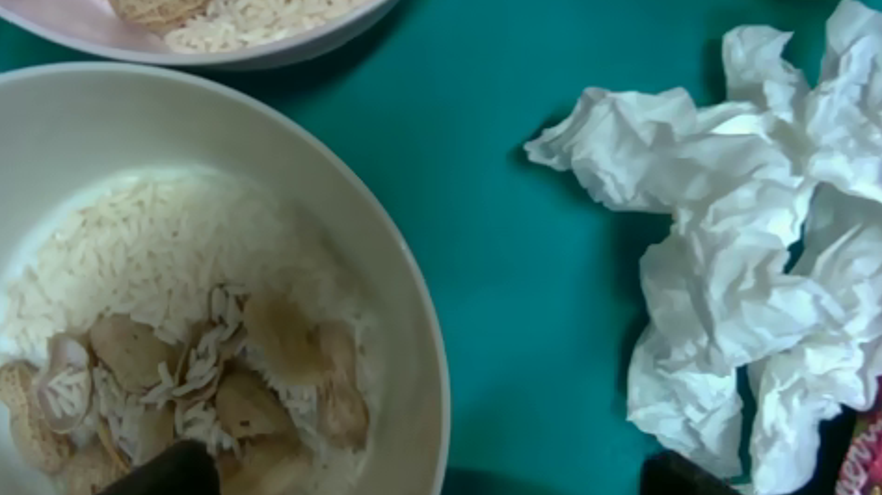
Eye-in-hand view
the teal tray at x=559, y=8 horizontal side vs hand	Right
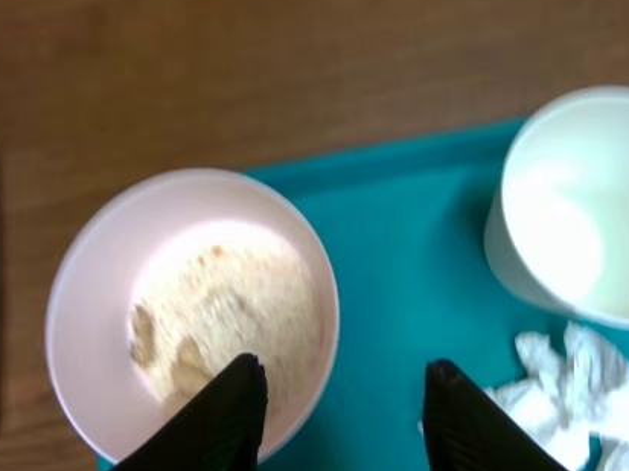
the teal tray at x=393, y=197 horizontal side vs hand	Right
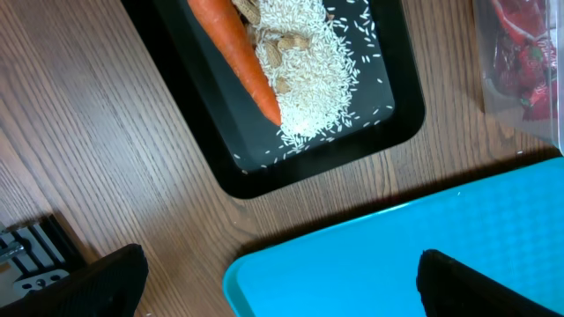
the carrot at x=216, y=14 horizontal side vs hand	Left
